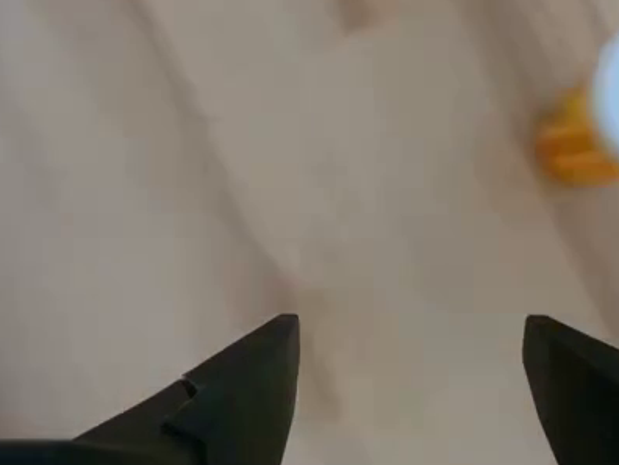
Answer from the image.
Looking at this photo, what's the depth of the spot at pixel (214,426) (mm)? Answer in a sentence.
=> Measured from the camera, the spot at pixel (214,426) is 64 mm away.
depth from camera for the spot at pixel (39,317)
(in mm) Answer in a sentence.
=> The spot at pixel (39,317) appears at a camera distance of 216 mm.
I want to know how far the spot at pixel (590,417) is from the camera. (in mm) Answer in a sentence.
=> The picture puts the spot at pixel (590,417) at a depth of 75 mm.
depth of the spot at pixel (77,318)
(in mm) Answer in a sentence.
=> The distance between the camera and the spot at pixel (77,318) comes out to 214 mm.
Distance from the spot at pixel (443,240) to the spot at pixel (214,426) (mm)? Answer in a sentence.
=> The segment joining the spot at pixel (214,426) and the spot at pixel (443,240) has a length of 152 mm.
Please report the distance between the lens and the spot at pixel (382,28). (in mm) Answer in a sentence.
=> The depth of the spot at pixel (382,28) is 205 mm.
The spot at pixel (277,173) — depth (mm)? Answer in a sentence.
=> Along the camera's viewing axis, the spot at pixel (277,173) is 208 mm out.
